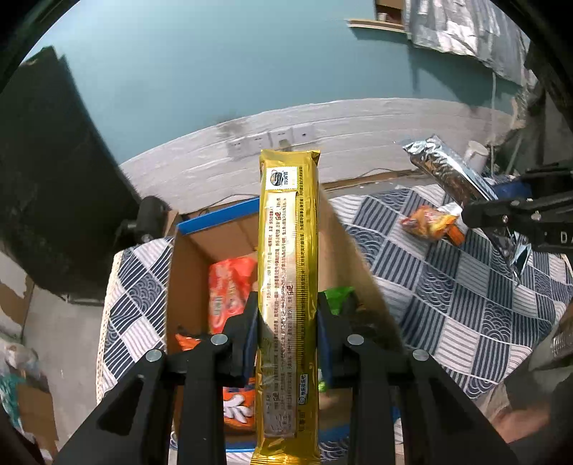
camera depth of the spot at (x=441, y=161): 12.2 cm.
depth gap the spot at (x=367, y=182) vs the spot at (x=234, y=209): 65.0 cm.
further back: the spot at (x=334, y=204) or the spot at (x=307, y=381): The spot at (x=334, y=204).
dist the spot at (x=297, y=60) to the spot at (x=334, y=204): 53.6 cm.
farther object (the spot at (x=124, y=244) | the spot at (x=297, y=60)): The spot at (x=124, y=244).
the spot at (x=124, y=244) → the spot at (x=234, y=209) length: 75.6 cm.
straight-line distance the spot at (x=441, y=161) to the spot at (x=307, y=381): 16.5 cm.
